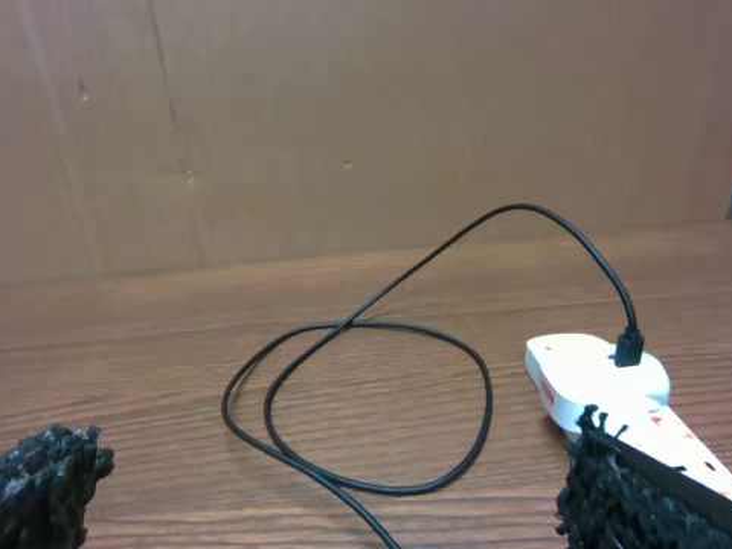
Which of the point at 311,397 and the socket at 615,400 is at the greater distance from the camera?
point at 311,397

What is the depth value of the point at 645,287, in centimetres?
51.3

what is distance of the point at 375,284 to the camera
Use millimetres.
557

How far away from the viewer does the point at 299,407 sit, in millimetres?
380

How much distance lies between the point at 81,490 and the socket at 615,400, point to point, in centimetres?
29.0

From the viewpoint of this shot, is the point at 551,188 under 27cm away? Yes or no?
no

